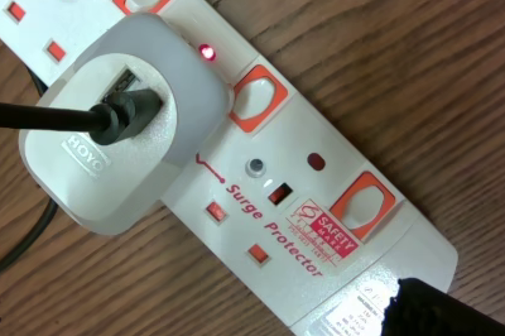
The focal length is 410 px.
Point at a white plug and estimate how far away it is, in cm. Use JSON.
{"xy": [106, 181], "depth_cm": 12.1}
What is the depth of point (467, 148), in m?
0.155
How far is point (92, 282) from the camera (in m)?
0.199
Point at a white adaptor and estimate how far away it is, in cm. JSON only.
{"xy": [278, 193], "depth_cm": 14.6}
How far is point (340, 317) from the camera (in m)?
0.149
